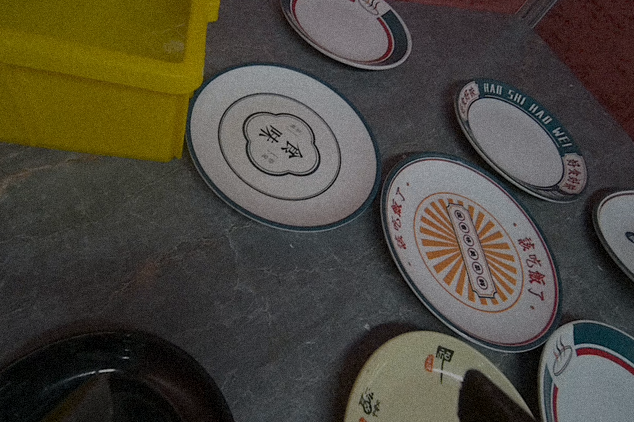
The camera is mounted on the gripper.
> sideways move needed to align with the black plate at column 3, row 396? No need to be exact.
14cm left
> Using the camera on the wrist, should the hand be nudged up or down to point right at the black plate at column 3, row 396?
Down
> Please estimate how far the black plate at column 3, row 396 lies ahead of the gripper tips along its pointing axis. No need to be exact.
5cm
